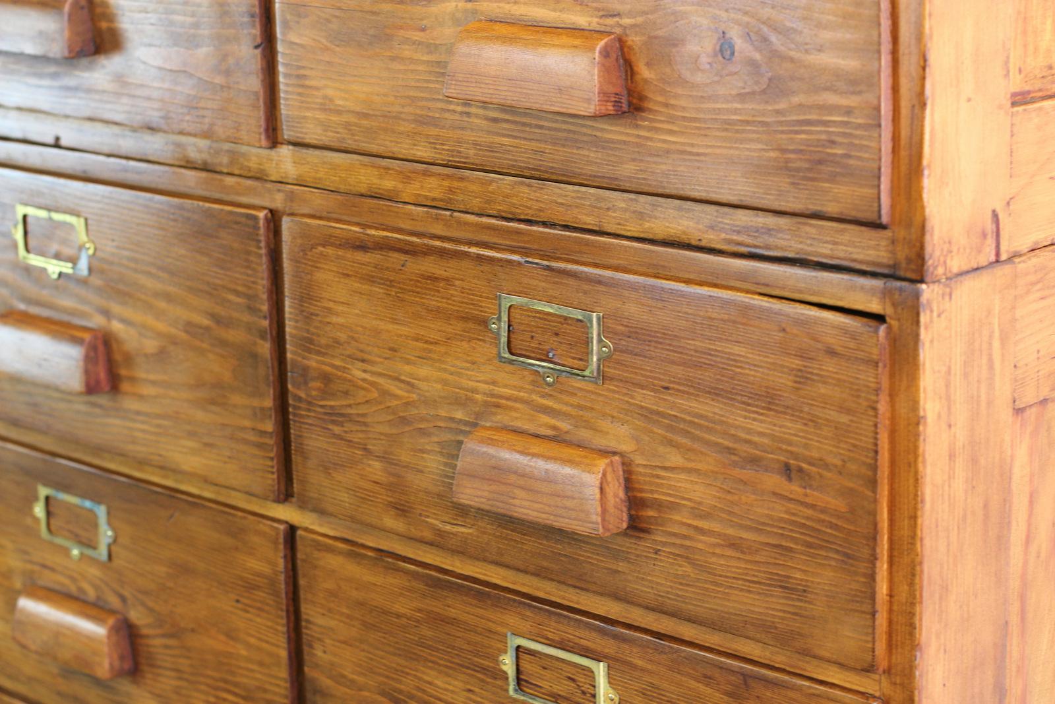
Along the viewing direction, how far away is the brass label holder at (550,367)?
Approximately 120.3 centimeters.
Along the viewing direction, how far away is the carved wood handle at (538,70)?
Approximately 114.2 centimeters.
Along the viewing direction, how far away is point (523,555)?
Approximately 125.4 centimeters.
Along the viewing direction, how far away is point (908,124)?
Approximately 105.0 centimeters.
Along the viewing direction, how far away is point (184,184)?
Approximately 136.8 centimeters.
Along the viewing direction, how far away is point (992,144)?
Approximately 108.7 centimeters.
